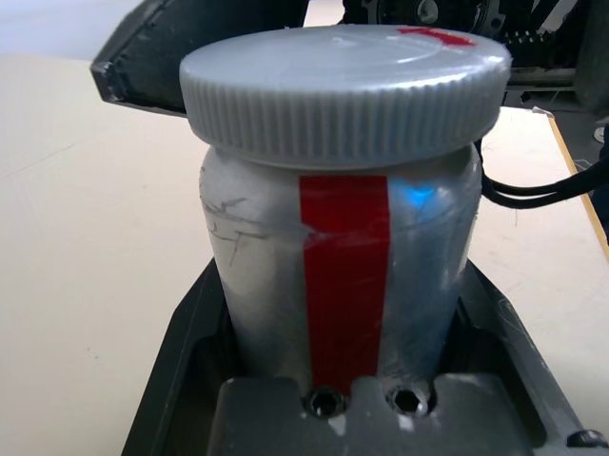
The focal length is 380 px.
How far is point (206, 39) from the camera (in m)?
0.099
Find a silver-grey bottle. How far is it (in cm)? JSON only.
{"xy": [343, 267], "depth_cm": 6.6}
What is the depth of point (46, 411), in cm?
17.4
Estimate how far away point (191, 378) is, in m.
0.075
